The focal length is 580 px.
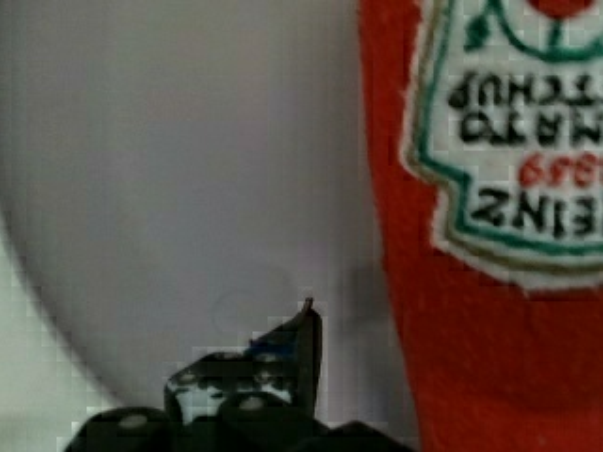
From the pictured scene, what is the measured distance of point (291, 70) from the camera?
6.90 inches

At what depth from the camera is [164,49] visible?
178mm

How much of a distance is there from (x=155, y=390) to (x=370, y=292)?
0.242 ft

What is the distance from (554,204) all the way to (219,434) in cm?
7.9

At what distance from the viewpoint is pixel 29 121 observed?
0.182 meters

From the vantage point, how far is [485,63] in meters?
0.114

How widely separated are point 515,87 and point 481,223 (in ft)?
0.094

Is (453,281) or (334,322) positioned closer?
(453,281)

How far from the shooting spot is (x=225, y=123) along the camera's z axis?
0.178m

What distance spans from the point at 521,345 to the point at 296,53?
4.13 inches

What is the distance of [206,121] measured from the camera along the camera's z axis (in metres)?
0.179

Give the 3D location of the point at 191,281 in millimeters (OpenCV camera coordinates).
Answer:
(-34, 17, 184)

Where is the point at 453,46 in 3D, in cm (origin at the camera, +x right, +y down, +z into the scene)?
(3.1, -3.6, 11.5)

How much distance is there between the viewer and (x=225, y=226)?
182 mm

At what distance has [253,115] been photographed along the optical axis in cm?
17.8

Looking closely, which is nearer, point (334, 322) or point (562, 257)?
point (562, 257)

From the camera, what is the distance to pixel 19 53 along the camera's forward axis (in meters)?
0.180

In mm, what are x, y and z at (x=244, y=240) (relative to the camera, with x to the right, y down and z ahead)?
(-18, 4, 182)

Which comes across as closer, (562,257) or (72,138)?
(562,257)

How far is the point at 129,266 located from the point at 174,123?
47 mm

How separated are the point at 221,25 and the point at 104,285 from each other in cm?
8.8
